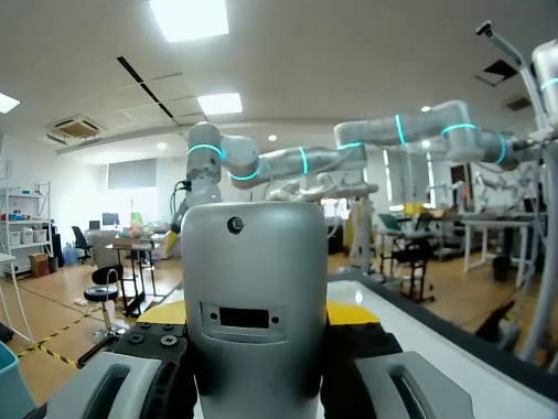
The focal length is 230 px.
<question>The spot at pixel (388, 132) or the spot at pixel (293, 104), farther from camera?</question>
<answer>the spot at pixel (293, 104)</answer>
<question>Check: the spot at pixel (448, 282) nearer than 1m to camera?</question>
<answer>no</answer>
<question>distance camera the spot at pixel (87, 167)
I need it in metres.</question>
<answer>4.16m</answer>
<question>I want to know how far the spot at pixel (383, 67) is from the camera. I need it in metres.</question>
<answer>2.26m</answer>
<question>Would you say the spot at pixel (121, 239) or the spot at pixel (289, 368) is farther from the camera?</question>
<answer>the spot at pixel (121, 239)</answer>
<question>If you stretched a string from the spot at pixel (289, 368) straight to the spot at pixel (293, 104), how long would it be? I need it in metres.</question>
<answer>3.72m</answer>
